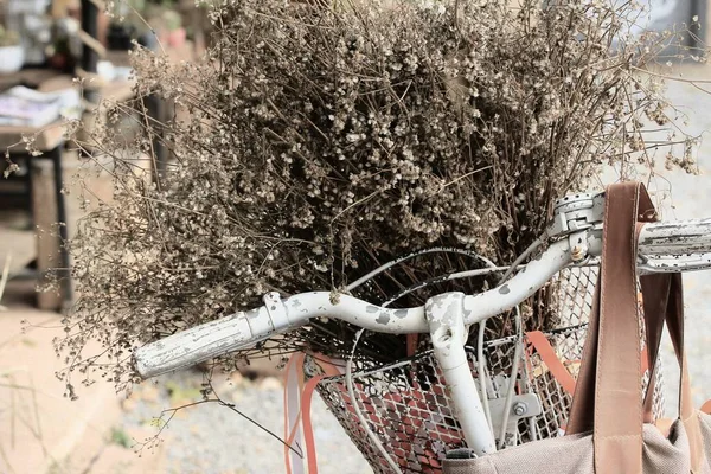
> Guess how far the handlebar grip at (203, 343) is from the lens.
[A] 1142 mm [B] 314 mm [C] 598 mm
[A]
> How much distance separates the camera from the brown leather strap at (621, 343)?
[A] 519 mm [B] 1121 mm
[B]
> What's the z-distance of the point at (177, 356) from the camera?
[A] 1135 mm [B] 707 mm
[A]
